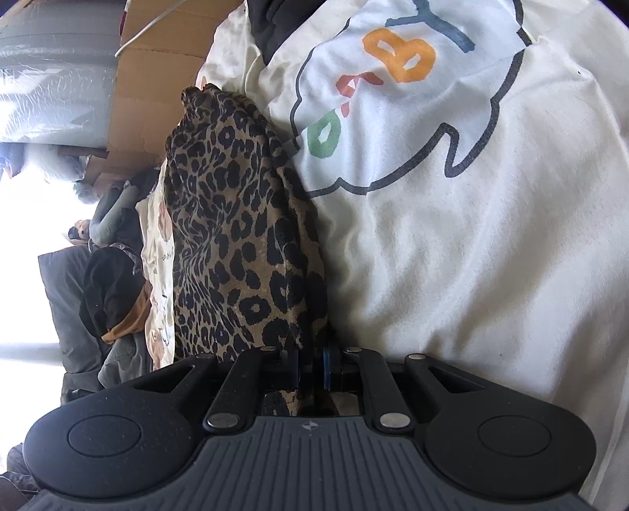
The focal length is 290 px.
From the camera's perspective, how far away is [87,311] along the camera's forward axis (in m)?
0.791

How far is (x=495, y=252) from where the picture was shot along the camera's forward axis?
83 mm

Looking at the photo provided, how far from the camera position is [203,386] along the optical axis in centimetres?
7.3

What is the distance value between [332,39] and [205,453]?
20.7 centimetres

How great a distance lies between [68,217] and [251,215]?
3.971ft

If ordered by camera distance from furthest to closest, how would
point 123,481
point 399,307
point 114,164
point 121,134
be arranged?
point 114,164 > point 121,134 > point 399,307 > point 123,481

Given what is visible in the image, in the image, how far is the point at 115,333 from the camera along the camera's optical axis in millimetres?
743

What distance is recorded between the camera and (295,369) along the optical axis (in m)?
0.093

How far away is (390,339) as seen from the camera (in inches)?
4.76

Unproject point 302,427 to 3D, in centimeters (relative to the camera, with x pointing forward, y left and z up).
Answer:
(5.5, 0.2, -3.4)

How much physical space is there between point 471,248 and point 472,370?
4.4 cm

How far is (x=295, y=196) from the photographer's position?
16.1 cm

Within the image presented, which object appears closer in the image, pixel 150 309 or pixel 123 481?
pixel 123 481

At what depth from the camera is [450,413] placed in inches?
2.20

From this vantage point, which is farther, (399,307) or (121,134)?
(121,134)

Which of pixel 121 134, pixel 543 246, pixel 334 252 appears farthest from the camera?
pixel 121 134

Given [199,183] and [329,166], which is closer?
[329,166]

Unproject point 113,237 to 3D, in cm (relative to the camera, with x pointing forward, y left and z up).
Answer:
(81.0, 66.8, 10.3)

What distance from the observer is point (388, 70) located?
12.0 cm

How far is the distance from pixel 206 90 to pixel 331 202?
22.9 centimetres

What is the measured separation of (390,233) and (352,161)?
43 mm

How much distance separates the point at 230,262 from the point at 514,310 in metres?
0.173

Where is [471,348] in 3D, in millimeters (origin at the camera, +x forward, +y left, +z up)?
(90, -56, -29)
